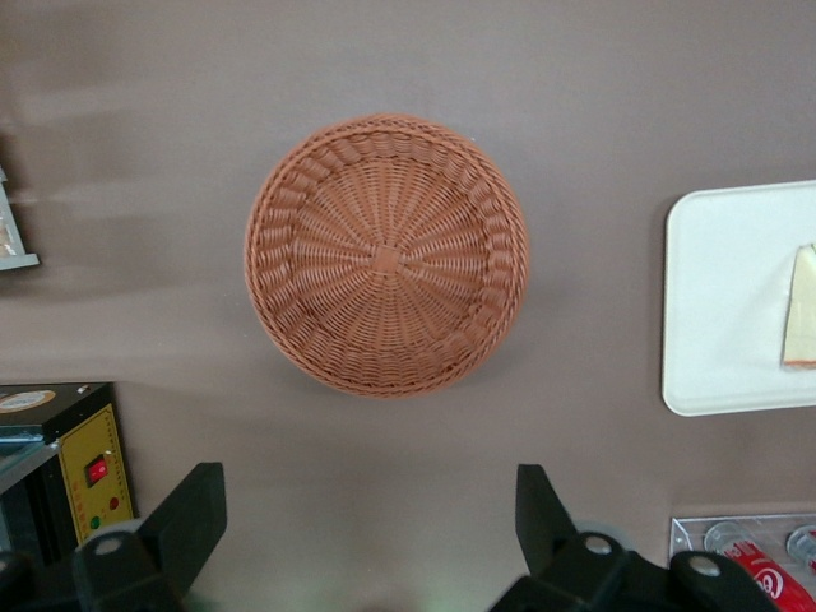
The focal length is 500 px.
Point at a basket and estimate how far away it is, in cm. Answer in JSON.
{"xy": [386, 251], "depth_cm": 54.7}
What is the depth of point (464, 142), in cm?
47.8
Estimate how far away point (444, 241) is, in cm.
54.3
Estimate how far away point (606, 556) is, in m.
0.099
